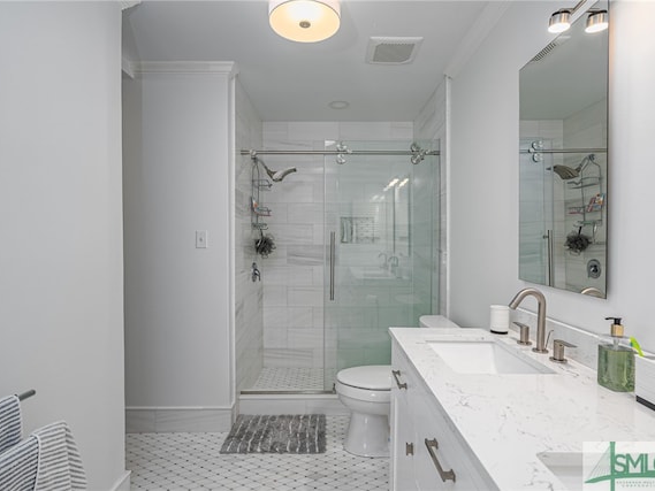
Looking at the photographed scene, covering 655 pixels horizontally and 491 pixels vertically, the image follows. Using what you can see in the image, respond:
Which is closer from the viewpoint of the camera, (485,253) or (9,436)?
(9,436)

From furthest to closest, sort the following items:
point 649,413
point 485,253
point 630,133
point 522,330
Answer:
point 485,253 → point 522,330 → point 630,133 → point 649,413

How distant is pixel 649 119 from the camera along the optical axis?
3.50 ft

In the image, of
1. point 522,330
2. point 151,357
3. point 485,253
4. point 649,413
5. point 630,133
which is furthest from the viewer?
point 151,357

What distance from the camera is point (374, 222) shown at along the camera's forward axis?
2891mm

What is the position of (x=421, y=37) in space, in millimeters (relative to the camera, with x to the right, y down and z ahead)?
(503, -1110, 2260)

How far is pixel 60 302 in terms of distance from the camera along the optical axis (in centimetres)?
142

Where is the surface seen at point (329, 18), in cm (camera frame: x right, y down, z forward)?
(1, -95, 178)

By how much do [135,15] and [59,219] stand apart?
1.24 meters

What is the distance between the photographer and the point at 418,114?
11.9 feet

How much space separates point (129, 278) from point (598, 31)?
267 cm

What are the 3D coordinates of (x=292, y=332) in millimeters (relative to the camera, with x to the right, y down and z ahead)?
(-323, 821, 3993)

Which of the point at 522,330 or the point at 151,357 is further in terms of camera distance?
the point at 151,357

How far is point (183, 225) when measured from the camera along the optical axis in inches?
106

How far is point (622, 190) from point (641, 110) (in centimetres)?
21

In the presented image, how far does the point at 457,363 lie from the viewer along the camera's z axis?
158 cm

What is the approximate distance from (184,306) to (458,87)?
7.14ft

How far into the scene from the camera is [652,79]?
3.47ft

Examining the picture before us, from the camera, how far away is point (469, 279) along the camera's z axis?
7.86 ft

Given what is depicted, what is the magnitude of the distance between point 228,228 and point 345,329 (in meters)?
1.05

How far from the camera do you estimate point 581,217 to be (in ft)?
4.41

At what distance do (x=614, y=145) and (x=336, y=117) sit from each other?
2.85m
